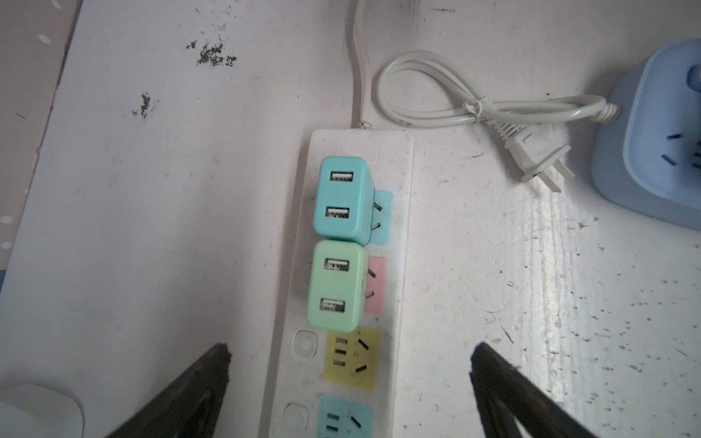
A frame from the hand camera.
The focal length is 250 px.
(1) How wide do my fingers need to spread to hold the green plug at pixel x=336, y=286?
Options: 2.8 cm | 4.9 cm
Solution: 2.8 cm
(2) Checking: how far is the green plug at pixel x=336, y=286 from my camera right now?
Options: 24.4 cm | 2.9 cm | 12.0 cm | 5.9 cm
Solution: 12.0 cm
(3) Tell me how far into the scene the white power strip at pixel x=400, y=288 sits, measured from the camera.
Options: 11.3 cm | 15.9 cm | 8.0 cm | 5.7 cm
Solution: 15.9 cm
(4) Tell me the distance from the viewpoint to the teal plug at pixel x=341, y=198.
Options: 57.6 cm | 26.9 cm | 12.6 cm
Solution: 12.6 cm
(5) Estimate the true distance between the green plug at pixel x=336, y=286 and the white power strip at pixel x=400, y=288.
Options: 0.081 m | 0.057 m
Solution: 0.057 m
